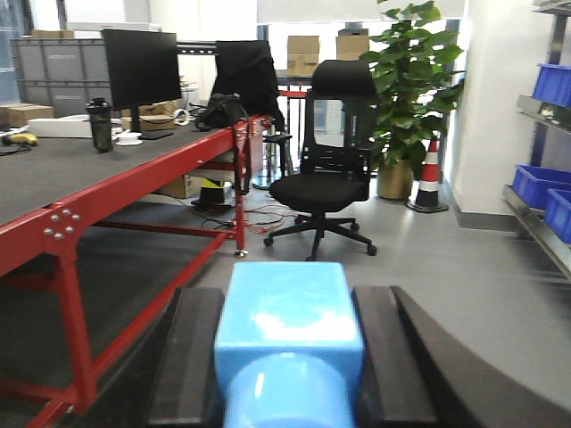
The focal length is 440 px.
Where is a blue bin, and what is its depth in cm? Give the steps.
Position in the image: (554, 79)
Edge pixels: (551, 103), (556, 65)
Span in pixels = √((556 − 551)² + (103 − 65)²) = 38 px
Physical span ≈ 16.8 cm
Depth = focal length × physical span ÷ span in pixels = 440 × 16.8 ÷ 38 = 194.5 cm
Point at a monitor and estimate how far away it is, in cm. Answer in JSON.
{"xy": [141, 57], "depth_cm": 191.1}
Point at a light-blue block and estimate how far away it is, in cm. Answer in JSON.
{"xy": [288, 345], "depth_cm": 9.8}
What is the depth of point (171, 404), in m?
0.077
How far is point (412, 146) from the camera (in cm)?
312.3
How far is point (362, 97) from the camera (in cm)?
258.9
